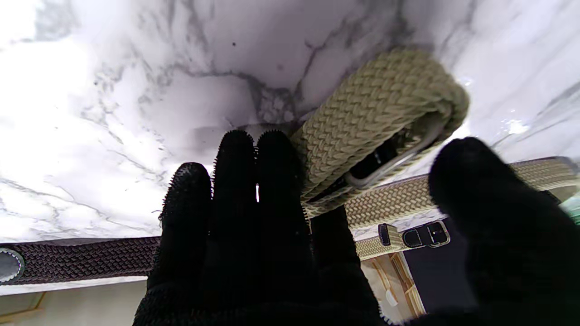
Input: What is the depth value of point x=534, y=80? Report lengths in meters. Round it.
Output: It's about 0.13 meters away.
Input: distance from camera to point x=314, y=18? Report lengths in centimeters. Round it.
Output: Roughly 8 centimeters.
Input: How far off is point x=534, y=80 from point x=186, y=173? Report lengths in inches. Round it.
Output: The distance is about 7 inches.
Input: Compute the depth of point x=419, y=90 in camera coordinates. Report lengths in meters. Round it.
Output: The depth is 0.08 meters.
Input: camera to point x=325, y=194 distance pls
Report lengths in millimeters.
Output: It's roughly 120 millimeters from the lens.
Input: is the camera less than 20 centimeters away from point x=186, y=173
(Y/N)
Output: Y
